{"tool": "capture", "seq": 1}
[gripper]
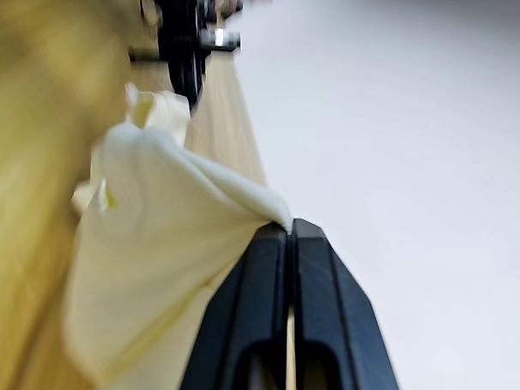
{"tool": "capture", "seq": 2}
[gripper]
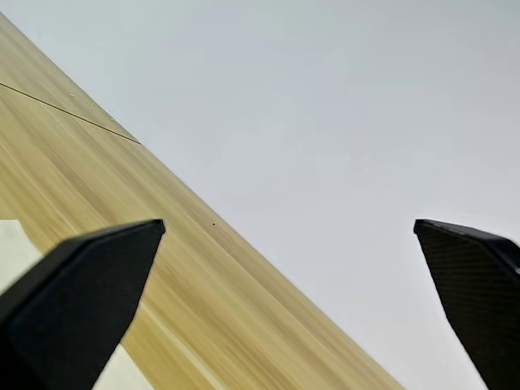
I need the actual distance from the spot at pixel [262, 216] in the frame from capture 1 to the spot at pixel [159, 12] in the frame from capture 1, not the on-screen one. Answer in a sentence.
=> My estimate is 0.308 meters.
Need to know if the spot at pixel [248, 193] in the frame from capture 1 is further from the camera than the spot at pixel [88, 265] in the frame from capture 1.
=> No.
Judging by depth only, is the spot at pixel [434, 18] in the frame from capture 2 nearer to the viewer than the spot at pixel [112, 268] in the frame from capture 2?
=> No.
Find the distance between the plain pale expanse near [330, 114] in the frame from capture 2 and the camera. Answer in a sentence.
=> That's 0.586 meters.
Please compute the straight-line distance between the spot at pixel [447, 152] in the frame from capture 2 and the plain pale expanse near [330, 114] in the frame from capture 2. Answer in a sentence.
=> They're about 0.249 meters apart.
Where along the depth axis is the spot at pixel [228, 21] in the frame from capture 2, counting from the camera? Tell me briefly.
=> Close to 0.662 meters.
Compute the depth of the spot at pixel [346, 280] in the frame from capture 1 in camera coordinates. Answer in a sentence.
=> The camera is 0.063 meters from the spot at pixel [346, 280] in the frame from capture 1.
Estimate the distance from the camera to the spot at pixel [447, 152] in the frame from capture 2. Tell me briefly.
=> About 0.522 meters.
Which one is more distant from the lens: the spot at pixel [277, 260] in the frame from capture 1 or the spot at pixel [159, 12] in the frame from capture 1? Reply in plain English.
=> Looks like the spot at pixel [159, 12] in the frame from capture 1.
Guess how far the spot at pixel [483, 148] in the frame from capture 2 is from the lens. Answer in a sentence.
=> That's 0.505 meters.
